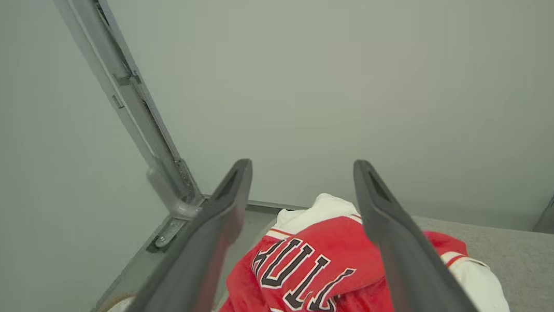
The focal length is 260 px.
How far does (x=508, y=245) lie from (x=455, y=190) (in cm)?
25.8

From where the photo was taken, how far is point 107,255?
0.62 meters

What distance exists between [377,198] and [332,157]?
1.725ft

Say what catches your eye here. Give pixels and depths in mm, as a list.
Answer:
- garment (315, 287): 227 mm

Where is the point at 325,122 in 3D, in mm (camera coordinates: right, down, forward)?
(109, -74, 554)

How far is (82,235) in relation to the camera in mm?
568

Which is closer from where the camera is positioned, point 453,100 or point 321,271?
point 321,271

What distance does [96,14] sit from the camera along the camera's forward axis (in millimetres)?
543

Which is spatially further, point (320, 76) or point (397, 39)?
point (320, 76)

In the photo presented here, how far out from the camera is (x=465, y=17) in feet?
1.19

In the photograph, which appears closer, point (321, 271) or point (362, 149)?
point (321, 271)

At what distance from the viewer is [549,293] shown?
0.22 m

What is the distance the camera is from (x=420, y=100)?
454mm

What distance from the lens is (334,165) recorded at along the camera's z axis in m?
0.61

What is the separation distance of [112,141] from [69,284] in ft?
1.05

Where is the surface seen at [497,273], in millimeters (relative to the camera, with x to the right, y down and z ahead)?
(243, 130, 254)

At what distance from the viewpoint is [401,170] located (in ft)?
1.79

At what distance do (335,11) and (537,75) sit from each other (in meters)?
0.34
